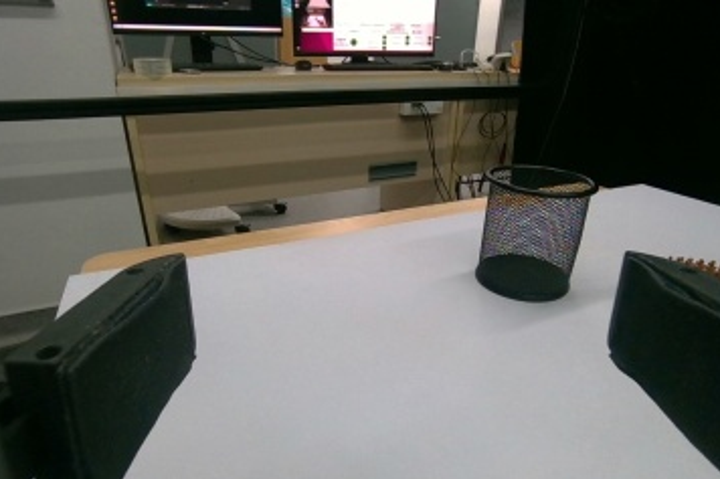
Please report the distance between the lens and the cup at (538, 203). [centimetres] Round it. 34 centimetres
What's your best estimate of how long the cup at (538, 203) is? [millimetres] 126 millimetres
